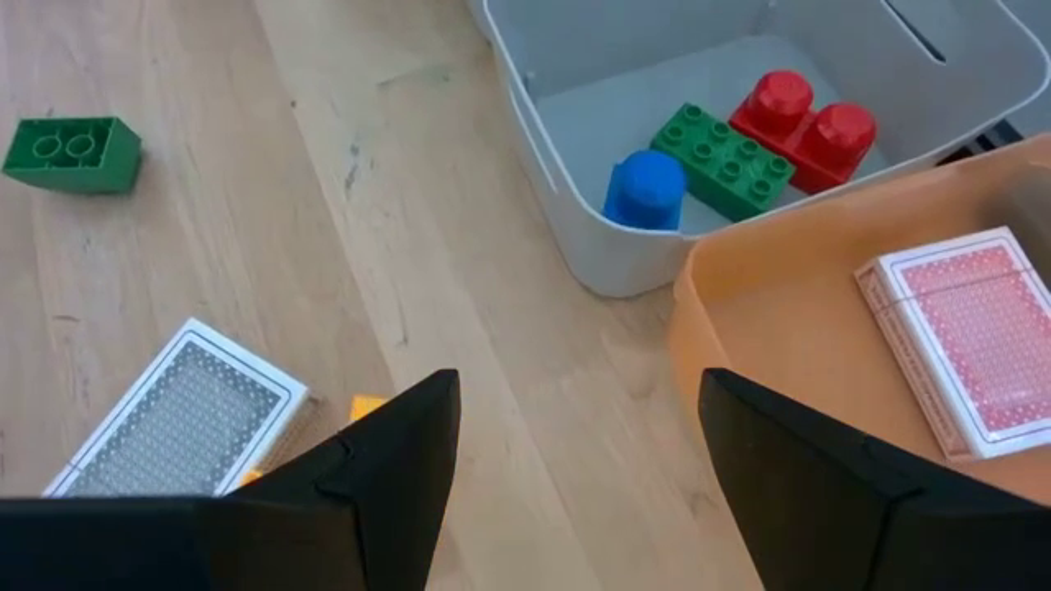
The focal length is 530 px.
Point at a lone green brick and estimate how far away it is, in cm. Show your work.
Location: (71, 151)
Edge pixels: (70, 119), (70, 191)
Size in pixels = 191 - 119 = 72 px
Physical size ≈ 3.7 cm
Depth = focal length * physical size / size in pixels = 530 * 3.7 / 72 = 27.2 cm
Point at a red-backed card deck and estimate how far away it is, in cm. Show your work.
Location: (961, 335)
Edge pixels: (932, 244), (1033, 447)
Size in pixels = sqrt((1033 - 932)^2 + (447 - 244)^2) = 227 px
Physical size ≈ 8.9 cm
Depth = focal length * physical size / size in pixels = 530 * 8.9 / 227 = 20.8 cm
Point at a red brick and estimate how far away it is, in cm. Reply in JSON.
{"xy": [805, 122], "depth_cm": 25.8}
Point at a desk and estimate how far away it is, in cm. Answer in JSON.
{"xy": [199, 247], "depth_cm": 26.2}
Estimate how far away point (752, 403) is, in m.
0.086
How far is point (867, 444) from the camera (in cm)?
7.0
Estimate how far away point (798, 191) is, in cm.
26.7
